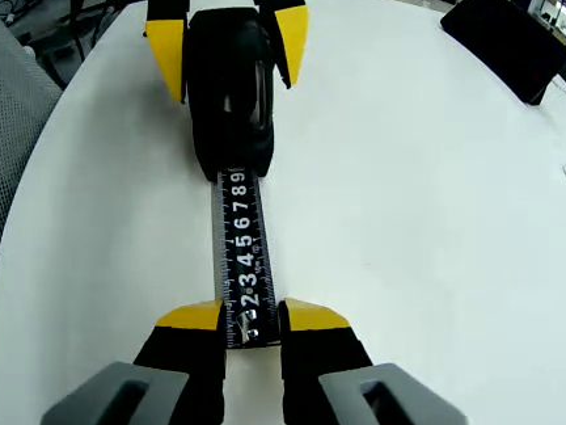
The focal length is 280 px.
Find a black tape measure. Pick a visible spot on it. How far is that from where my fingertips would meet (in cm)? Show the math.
Where the fingertips would meet: pixel (252, 299), depth ~ 12.5 cm
Black tape measure: pixel (244, 263), depth ~ 13.0 cm
Forward = object depth - fingertip depth = 13.0 - 12.5 = 0.5 cm
Right of the fingertips ~ -0.4 cm
Down from the fingertips ~ -1.8 cm
Straight-line distance = sqrt(forward**2 + right**2 + down**2) = sqrt(0.5**2 + (-0.4)**2 + (-1.8)**2) = 1.9 cm
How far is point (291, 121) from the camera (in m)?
0.20
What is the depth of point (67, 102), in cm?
22.8
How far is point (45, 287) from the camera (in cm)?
12.3
